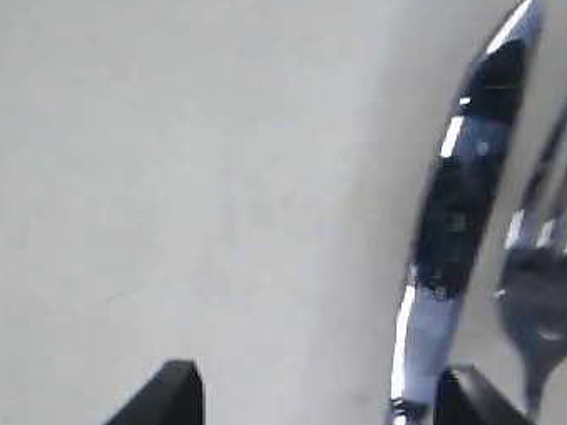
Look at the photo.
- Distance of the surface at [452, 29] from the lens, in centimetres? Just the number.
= 19.3
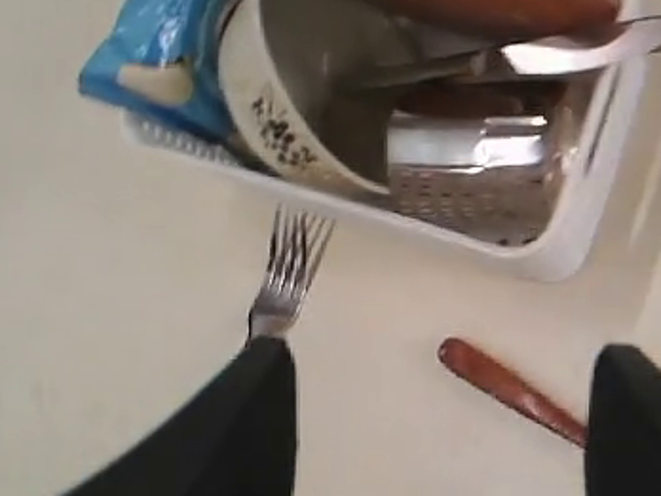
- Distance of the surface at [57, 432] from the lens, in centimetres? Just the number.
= 51.9
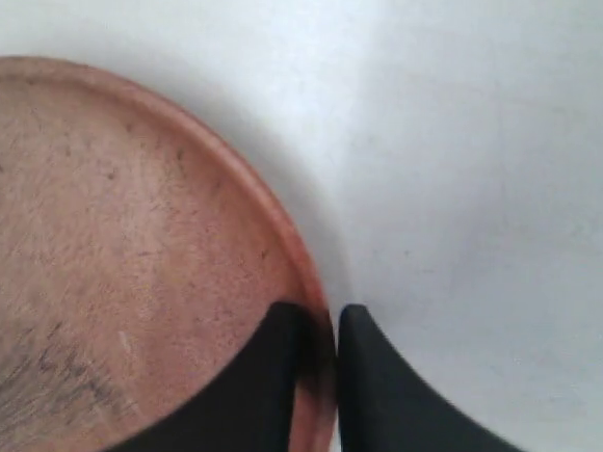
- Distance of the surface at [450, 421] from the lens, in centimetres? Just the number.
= 7.1
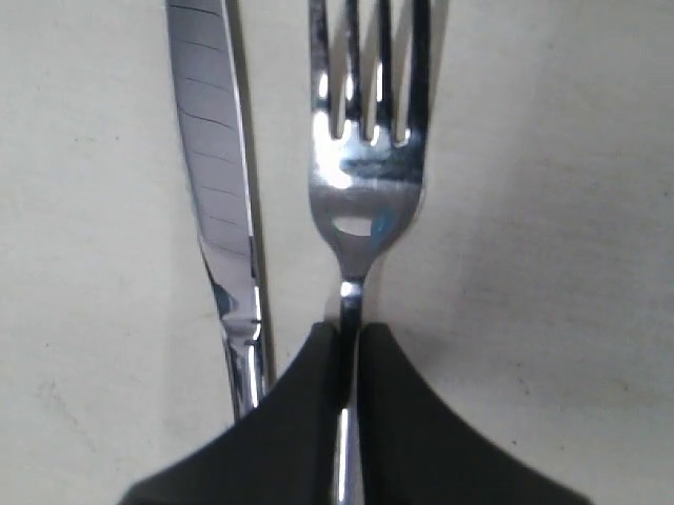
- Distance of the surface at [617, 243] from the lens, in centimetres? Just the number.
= 10.5
